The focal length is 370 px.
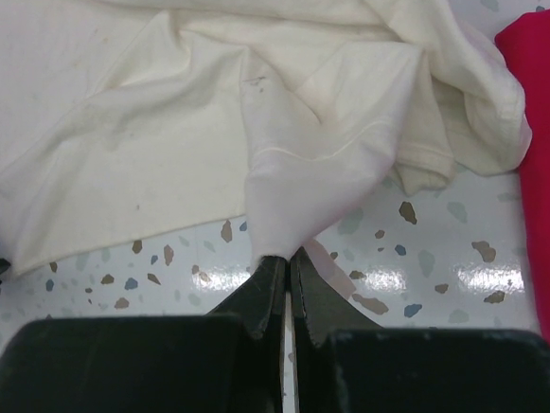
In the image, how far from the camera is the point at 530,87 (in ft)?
0.739

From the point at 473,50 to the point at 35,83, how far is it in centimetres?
45.1

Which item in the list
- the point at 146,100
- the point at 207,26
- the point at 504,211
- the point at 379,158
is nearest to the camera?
the point at 379,158

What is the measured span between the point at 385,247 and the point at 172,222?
8.13 inches

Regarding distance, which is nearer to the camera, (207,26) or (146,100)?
(207,26)

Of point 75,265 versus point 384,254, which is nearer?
point 384,254

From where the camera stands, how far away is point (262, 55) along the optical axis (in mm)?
327

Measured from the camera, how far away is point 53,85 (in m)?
0.421

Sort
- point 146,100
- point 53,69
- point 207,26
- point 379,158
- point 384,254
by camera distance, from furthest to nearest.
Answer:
1. point 53,69
2. point 146,100
3. point 207,26
4. point 384,254
5. point 379,158

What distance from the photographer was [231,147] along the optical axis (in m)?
0.345

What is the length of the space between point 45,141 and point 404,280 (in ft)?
1.349

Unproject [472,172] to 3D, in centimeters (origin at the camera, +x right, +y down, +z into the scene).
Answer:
(14.9, -2.5, 27.2)

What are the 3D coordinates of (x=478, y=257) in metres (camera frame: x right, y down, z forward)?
(0.155, 0.038, 0.274)

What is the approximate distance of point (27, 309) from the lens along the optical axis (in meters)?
0.461

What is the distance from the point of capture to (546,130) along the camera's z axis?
0.737 ft

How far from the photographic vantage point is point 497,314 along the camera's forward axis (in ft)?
0.890

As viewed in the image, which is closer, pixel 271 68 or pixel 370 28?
pixel 370 28

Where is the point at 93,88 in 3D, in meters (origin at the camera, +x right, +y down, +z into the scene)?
(-0.193, -0.125, 0.401)

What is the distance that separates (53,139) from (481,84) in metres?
0.428

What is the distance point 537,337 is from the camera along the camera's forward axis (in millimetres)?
32

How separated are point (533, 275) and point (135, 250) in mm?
356

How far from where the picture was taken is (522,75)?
8.96 inches

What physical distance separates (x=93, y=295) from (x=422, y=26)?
1.343ft
